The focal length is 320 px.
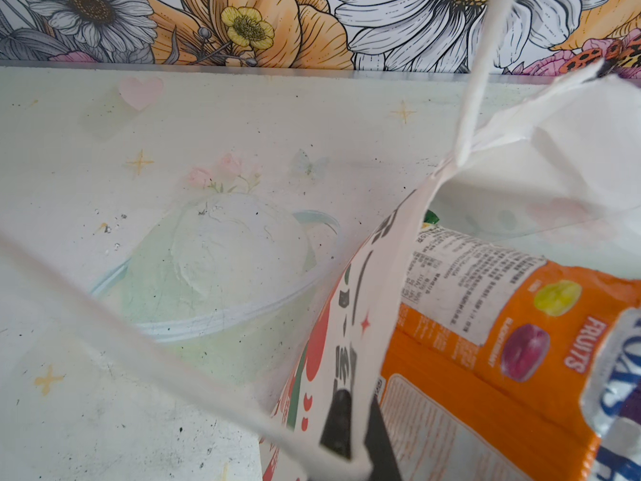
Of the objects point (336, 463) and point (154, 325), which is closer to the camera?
point (336, 463)

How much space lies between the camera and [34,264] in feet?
1.191

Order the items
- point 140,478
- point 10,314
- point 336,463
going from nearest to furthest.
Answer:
point 336,463 < point 140,478 < point 10,314

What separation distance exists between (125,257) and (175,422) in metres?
0.163

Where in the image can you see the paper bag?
(369,297)

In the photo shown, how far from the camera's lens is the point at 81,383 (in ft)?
1.093

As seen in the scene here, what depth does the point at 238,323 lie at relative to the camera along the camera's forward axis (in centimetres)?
34.6

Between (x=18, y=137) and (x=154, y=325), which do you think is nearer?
(x=154, y=325)

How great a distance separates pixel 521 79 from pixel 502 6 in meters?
0.141

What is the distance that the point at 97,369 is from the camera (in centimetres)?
33.6

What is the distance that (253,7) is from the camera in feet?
1.226

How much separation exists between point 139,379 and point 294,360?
0.145 meters

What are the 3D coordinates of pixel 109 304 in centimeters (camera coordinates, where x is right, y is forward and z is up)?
(-20.9, 35.2, -5.9)

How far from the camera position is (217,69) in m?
0.445

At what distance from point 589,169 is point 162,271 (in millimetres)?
369

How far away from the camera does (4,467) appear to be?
0.316m

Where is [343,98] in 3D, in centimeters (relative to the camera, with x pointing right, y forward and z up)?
(3.2, 42.2, 17.8)

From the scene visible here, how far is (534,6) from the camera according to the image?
14.03 inches
